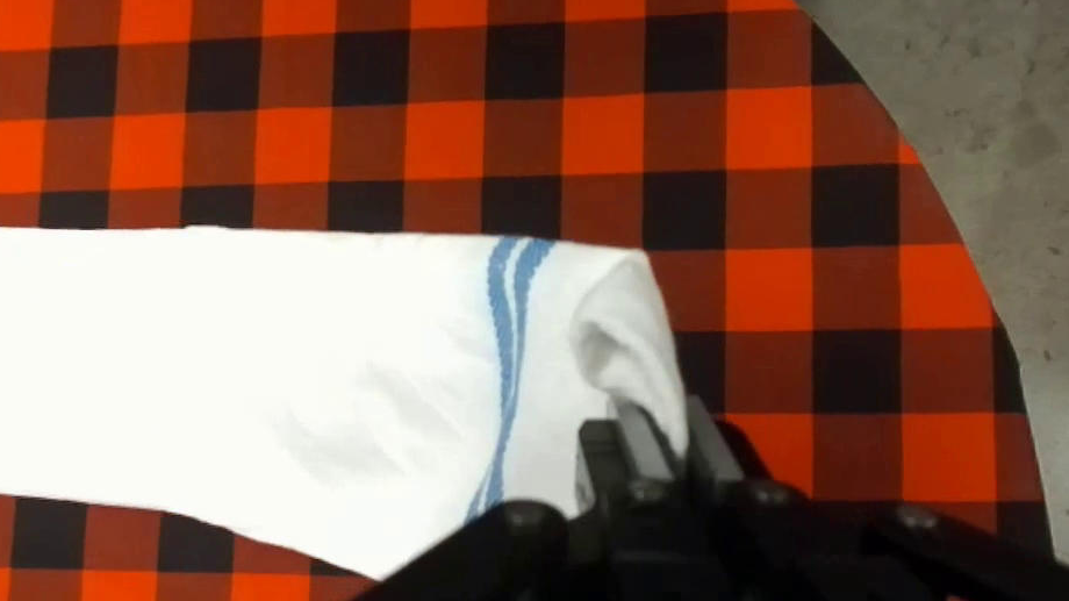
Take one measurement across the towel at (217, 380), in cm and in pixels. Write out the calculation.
True size ≈ 15.2 cm
Edges: (212, 523), (223, 228)
Apparent size = √((223 − 212)² + (523 − 228)²) = 295 px
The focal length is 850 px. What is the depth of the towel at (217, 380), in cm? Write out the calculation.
Distance = focal length × true size ÷ apparent size = 850 × 15.2 ÷ 295 = 43.8 cm
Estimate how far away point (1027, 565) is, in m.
0.11
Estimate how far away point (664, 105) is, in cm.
42.4
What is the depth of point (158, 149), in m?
0.46
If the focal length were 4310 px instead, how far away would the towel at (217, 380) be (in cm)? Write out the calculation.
Distance = focal length × true size ÷ apparent size = 4310 × 15.2 ÷ 295 = 222.1 cm
